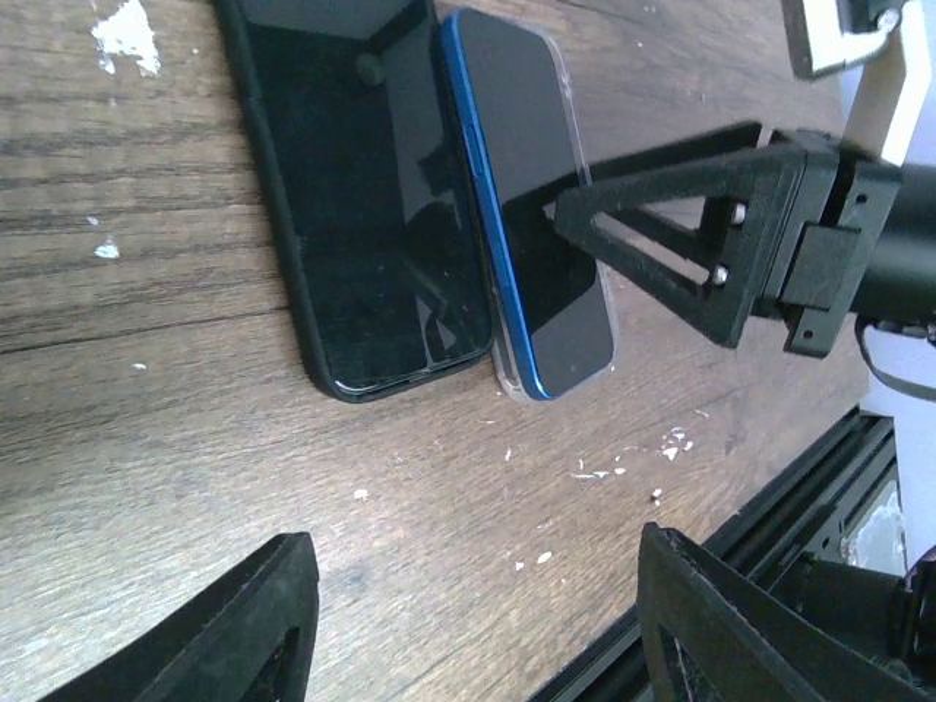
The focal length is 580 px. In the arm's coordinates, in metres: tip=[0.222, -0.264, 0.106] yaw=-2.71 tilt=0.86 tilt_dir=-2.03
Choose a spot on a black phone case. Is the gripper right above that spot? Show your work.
Black phone case: at (271, 182)
Spot straight below the gripper: (254, 492)
Error right in the image ≈ 0.000 m
Error up in the image ≈ 0.090 m
Image right, in the arm's axes = (cos(yaw), sin(yaw)) = (cos(-2.71), sin(-2.71)) = (-0.908, -0.418)
Image up, in the arm's axes = (-sin(yaw), cos(yaw)) = (0.418, -0.908)
Move = error right · image right + error up · image up = 0.000 · (-0.908, -0.418) + 0.090 · (0.418, -0.908) = (0.038, -0.082) m
Target = tip + move = (0.222, -0.264) + (0.038, -0.082) = (0.260, -0.346) m
Length of the move = √(0.038² + (-0.082)²) = 0.090 m
Lined up (within 0.02 m)? 0.090 ≥ 0.02, so no
